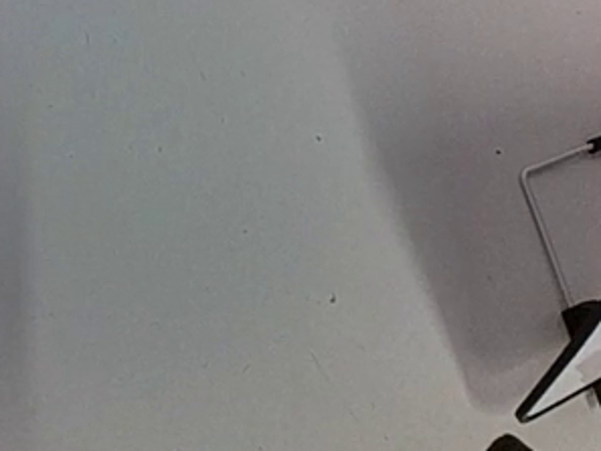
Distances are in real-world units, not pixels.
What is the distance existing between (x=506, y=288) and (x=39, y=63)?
1.027ft

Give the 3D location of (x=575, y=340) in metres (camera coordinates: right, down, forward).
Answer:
(0.133, 0.057, 0.314)

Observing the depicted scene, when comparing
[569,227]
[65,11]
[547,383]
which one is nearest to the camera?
[547,383]

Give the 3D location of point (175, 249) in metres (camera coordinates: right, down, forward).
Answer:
(-0.065, 0.013, 0.354)

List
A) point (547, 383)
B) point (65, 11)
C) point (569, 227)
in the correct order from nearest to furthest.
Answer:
point (547, 383), point (65, 11), point (569, 227)

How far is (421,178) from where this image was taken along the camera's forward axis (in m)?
0.427

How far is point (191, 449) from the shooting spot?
1.066ft

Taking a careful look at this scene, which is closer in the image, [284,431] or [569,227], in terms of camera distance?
[284,431]

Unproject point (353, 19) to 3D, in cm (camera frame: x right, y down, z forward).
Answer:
(3.8, -13.8, 45.0)

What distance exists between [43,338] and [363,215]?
0.630 feet

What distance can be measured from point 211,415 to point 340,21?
266 millimetres

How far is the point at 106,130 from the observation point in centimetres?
36.1

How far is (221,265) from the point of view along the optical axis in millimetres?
361

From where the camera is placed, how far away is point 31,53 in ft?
1.175

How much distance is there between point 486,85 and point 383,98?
0.091 meters

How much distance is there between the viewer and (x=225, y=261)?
36.2cm

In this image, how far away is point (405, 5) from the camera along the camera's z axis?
47.3cm

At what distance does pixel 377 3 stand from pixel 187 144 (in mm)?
184

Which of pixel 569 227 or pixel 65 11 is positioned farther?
pixel 569 227

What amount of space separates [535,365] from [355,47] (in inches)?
9.24

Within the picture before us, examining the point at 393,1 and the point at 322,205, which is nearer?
the point at 322,205

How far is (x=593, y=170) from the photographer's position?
0.489 meters

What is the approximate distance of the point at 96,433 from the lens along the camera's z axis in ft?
1.020
